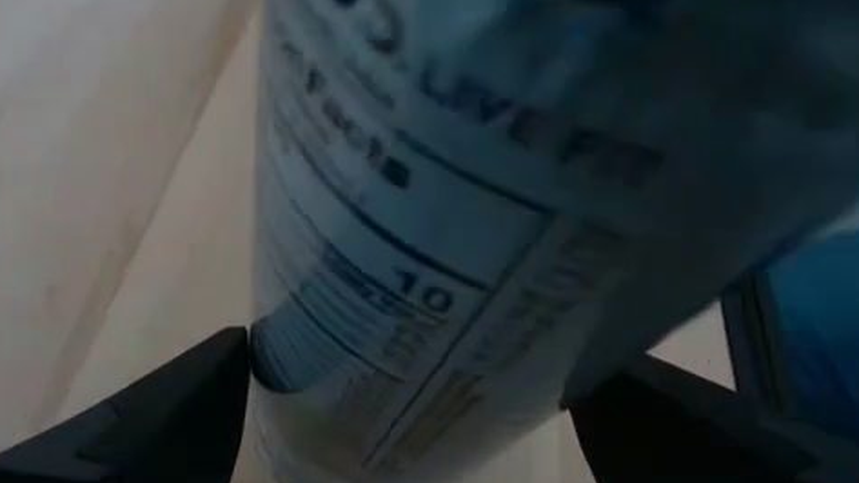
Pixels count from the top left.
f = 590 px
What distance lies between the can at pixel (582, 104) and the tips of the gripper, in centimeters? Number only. 7.6
